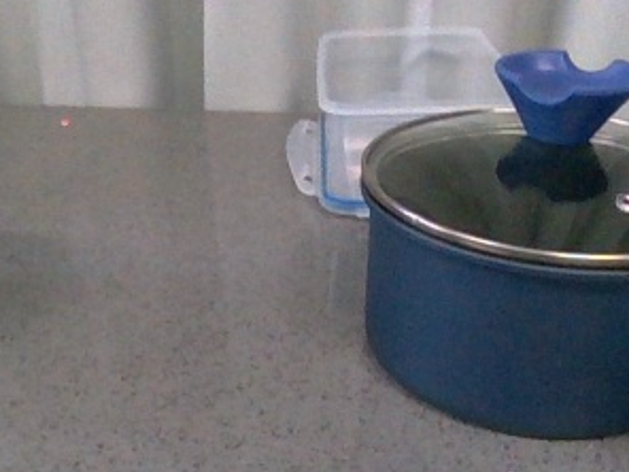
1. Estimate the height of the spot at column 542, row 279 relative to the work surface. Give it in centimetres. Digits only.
7.9
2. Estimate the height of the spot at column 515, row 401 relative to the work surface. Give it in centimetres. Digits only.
1.9
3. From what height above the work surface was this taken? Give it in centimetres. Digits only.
22.5
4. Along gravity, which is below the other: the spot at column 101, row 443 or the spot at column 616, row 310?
spot at column 101, row 443
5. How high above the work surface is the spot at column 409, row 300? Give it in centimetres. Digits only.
5.0
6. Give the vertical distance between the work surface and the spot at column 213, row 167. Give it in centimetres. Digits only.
0.0
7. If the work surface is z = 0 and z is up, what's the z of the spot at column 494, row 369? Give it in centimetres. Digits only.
3.4
